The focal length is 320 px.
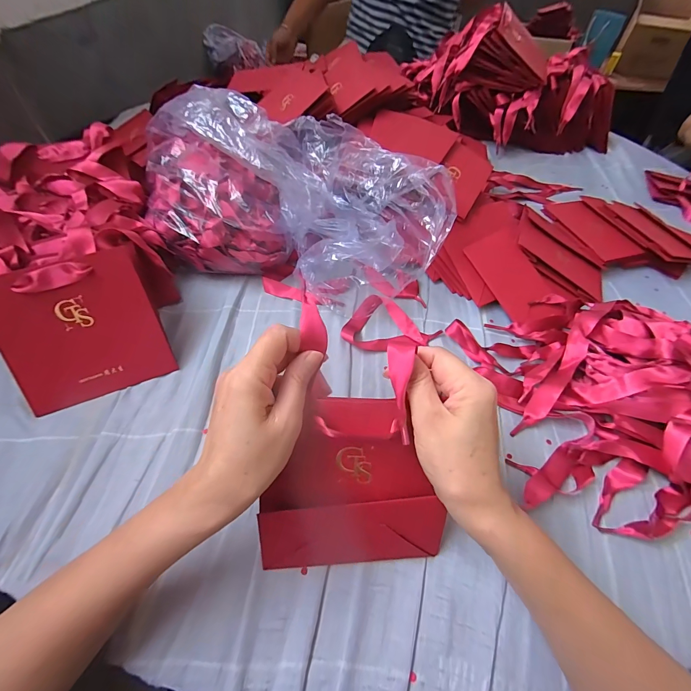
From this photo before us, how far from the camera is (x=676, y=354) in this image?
31.0 cm

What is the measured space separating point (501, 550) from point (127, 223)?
0.481 metres

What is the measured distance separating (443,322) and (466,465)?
0.850ft

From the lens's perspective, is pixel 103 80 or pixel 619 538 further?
pixel 103 80

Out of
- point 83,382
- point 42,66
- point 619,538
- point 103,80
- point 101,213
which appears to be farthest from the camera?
point 103,80

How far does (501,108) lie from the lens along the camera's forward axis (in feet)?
2.207

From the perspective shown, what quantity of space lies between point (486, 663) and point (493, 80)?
2.911ft

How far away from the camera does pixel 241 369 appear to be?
0.198 m

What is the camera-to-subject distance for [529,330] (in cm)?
40.4

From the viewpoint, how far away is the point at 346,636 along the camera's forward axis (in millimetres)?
237

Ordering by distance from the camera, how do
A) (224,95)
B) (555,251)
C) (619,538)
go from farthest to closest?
(555,251) > (224,95) > (619,538)

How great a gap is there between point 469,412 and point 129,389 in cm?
34.5

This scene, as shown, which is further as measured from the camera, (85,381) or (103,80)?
(103,80)

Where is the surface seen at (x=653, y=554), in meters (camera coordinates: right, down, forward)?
(0.259, 0.176, 0.273)

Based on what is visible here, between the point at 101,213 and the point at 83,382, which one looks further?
the point at 101,213

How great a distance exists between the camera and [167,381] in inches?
14.19

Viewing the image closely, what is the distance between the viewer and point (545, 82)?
0.642m

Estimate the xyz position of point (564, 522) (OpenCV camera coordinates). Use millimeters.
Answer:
(192, 155, 285)

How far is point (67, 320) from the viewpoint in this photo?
1.072ft

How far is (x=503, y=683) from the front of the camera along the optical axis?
224 millimetres

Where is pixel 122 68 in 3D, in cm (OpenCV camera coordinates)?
(-61.6, -76.6, 89.9)

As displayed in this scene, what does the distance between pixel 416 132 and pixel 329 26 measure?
47.91 inches

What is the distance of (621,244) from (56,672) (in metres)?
0.730
